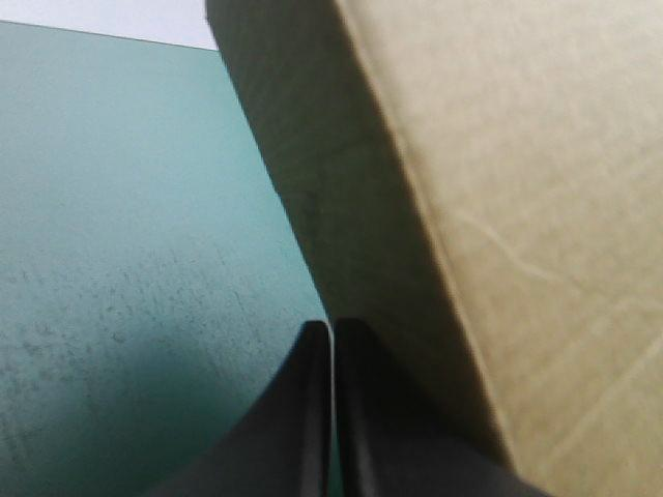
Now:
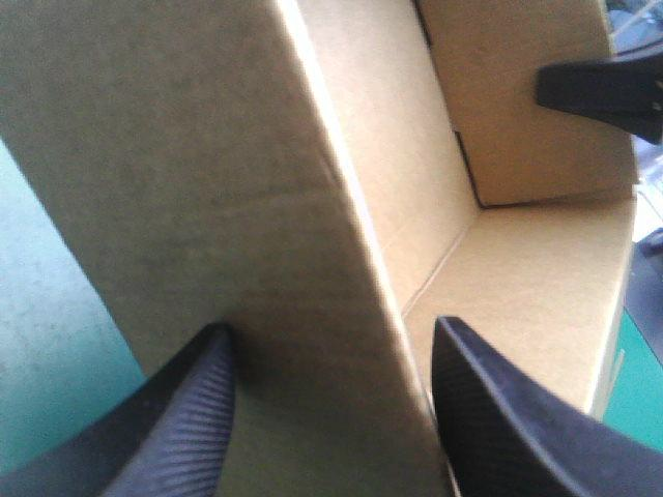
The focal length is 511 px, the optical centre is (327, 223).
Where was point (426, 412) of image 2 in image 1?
moved
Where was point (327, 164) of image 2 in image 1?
moved
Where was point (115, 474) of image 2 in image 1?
on the gripper
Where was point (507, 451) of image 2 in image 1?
on the gripper
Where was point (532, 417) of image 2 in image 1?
on the gripper
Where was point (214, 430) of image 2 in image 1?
on the gripper
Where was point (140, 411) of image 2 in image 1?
on the gripper
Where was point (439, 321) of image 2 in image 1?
on the gripper
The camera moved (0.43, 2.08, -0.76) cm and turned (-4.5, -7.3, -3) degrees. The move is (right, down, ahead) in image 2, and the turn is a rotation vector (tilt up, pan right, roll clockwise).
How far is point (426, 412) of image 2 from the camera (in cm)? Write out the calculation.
Match in image 1: it moved, so can't triangulate
Depth ≈ 9.8 cm
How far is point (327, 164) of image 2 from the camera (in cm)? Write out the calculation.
Match in image 1: it moved, so can't triangulate
Depth ≈ 8.3 cm
